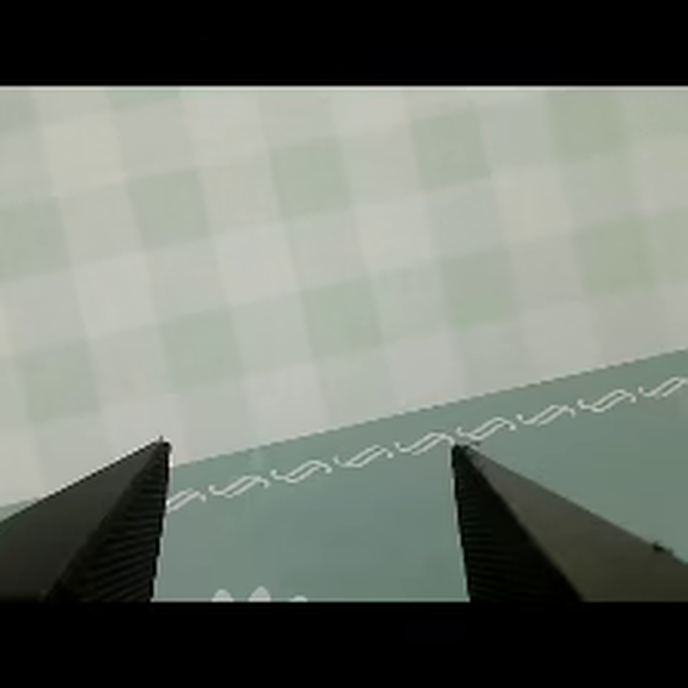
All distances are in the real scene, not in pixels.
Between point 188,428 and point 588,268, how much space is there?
23.3 centimetres

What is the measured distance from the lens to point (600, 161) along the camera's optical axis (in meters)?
0.404

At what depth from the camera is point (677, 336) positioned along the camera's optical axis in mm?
405

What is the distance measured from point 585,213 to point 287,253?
16.4 cm

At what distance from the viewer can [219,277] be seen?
15.57 inches

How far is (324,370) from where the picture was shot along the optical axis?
0.397 meters

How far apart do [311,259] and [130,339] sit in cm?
10.6

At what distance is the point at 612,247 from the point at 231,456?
0.236 meters

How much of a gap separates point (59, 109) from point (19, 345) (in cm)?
12.8

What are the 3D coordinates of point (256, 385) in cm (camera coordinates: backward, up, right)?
(-39.6, -1.6, -3.4)

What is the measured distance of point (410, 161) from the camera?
40.0 cm

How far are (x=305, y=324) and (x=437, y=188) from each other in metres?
0.103

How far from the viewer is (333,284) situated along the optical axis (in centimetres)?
39.8

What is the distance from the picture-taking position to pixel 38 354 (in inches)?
15.43

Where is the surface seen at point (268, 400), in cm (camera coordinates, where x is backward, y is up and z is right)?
(-39.6, -2.4, -2.8)

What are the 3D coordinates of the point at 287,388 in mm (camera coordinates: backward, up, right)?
(-397, -17, -18)

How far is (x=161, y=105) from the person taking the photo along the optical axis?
39.5 cm

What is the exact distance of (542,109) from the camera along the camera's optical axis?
0.403 m
